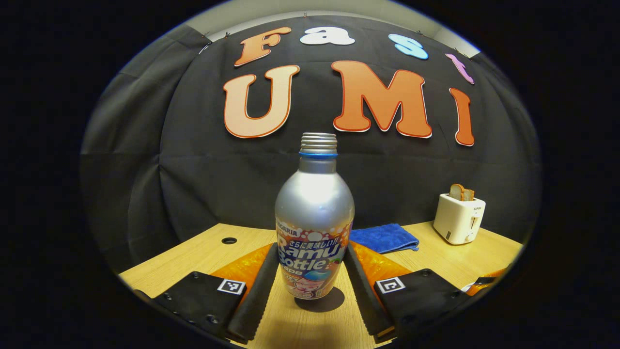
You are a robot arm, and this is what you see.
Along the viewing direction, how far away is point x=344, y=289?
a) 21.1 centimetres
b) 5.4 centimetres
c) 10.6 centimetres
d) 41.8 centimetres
a
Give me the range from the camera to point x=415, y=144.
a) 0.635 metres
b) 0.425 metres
b
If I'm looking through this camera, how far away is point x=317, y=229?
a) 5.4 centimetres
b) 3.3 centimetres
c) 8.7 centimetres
c
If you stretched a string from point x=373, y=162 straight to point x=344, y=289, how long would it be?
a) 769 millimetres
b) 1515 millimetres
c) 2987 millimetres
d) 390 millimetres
d
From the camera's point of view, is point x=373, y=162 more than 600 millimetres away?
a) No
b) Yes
a
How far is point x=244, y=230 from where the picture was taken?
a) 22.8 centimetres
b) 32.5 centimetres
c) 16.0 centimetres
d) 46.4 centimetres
d
